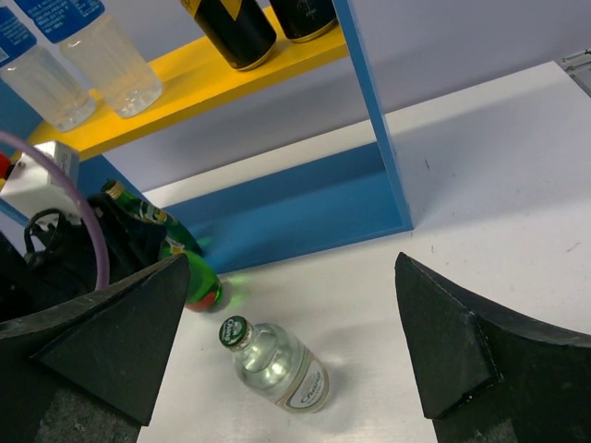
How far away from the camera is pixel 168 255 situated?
1.552 feet

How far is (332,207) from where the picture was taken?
57.2 centimetres

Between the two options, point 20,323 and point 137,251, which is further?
point 137,251

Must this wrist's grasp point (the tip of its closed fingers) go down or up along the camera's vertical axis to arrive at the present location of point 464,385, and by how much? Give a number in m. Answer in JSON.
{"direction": "down", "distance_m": 0.020}

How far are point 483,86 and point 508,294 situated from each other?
40.4 cm

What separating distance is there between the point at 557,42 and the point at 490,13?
0.431ft

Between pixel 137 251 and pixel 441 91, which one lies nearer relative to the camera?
pixel 137 251

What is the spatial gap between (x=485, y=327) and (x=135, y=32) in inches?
27.70

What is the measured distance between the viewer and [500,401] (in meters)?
0.07

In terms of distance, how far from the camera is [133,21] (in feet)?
1.94

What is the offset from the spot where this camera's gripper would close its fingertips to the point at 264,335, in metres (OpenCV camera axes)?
(-0.029, 0.084, 0.172)

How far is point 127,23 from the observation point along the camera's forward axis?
23.34 inches

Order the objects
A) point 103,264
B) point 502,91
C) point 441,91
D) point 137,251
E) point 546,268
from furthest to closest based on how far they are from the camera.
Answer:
point 441,91
point 502,91
point 546,268
point 137,251
point 103,264

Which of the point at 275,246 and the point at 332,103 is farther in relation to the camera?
the point at 332,103

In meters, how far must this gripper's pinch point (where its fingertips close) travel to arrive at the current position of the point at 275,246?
0.42

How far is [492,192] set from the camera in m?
0.48

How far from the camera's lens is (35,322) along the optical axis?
79mm

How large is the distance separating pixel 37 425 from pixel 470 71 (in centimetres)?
72.5

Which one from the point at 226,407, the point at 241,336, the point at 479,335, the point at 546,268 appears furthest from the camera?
the point at 226,407

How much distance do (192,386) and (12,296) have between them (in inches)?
11.07

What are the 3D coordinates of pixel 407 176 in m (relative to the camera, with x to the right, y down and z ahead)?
(0.163, -0.067, 0.564)

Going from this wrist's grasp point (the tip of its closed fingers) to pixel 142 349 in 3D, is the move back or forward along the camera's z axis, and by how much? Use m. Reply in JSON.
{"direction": "back", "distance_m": 0.040}

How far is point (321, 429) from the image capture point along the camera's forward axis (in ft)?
1.26

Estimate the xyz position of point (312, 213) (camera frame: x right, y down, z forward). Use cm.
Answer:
(1.6, -0.9, 58.1)

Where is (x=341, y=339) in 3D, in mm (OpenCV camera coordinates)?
(47, 145, 439)

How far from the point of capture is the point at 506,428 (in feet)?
0.23

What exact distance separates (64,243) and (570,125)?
2.088 ft
